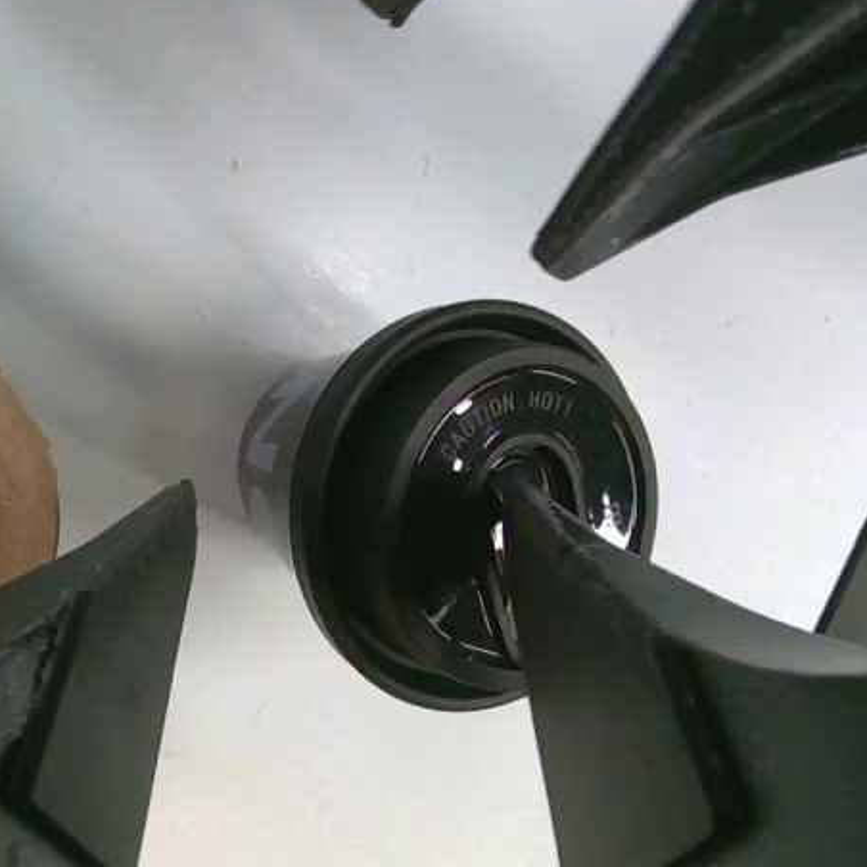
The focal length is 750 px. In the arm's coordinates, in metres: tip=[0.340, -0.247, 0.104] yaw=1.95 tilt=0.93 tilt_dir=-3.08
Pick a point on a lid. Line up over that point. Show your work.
Lid: pixel (484, 503)
Where the gripper would land: (346, 501)
Offset right in the image ≈ 0.024 m
Offset up in the image ≈ 0.000 m
Image right, in the arm's axes = (cos(yaw), sin(yaw)) = (cos(1.95), sin(1.95)) = (-0.370, 0.929)
Image up, in the arm's axes = (-sin(yaw), cos(yaw)) = (-0.929, -0.370)
Move = offset right · image right + offset up · image up = 0.024 · (-0.370, 0.929) + 0.000 · (-0.929, -0.370) = (-0.009, 0.022) m
Target = tip + move = (0.340, -0.247) + (-0.009, 0.022) = (0.331, -0.225) m
Length of the move = √((-0.009)² + 0.022²) = 0.024 m
Lined up already (within 0.02 m)? 0.024 ≥ 0.02, so no
